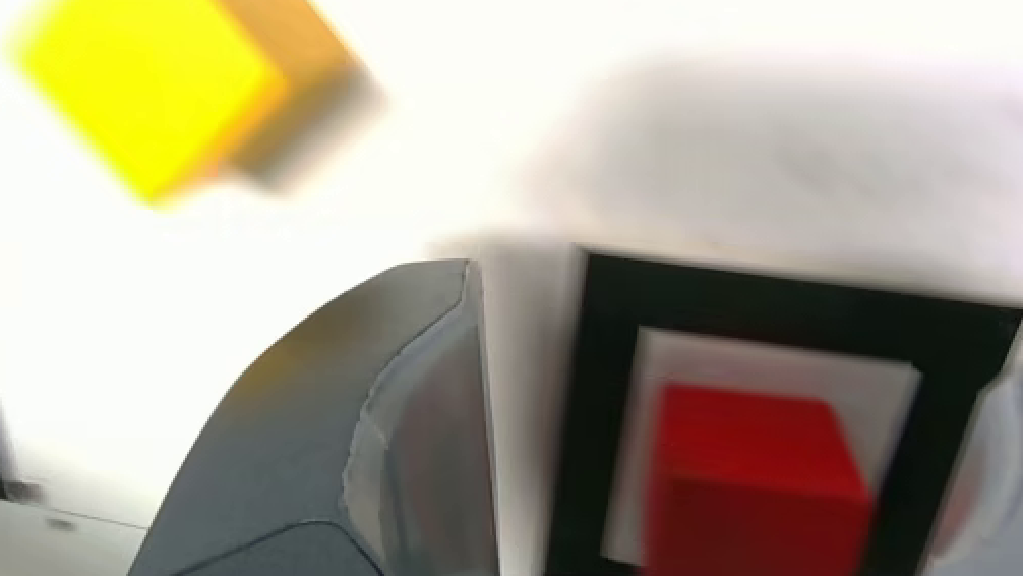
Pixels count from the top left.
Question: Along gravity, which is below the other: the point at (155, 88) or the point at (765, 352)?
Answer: the point at (765, 352)

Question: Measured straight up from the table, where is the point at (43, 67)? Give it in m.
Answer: 0.041 m

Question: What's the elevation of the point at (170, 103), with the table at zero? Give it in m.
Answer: 0.041 m

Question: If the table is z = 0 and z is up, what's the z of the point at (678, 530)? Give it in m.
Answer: 0.038 m

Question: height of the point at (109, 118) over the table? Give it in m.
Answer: 0.041 m

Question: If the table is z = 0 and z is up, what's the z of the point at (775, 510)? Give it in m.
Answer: 0.038 m

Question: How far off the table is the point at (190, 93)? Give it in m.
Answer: 0.041 m

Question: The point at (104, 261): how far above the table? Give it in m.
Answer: 0.000 m

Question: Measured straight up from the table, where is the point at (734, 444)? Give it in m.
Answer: 0.023 m

